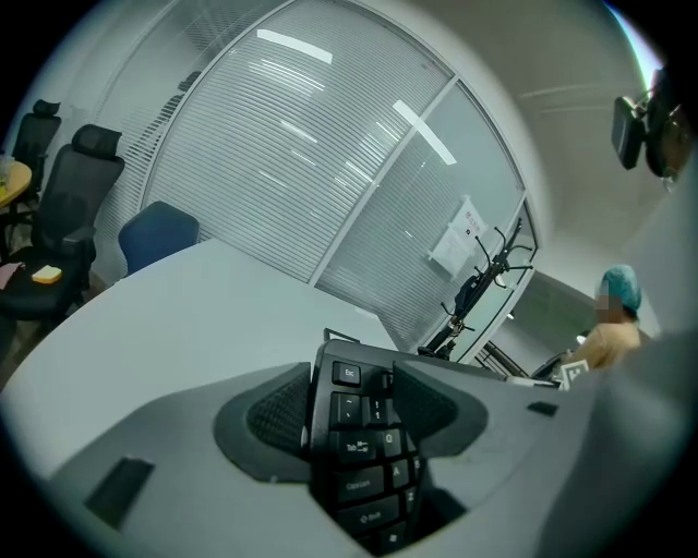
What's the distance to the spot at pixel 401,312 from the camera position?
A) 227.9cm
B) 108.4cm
B)
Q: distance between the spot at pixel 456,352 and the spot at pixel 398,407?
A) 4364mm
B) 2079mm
B)
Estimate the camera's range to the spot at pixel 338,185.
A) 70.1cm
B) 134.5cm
A)
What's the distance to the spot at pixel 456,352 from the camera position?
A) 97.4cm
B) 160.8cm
B)
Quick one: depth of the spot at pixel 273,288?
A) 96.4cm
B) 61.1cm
B)
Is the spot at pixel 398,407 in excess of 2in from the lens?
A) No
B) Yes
B)
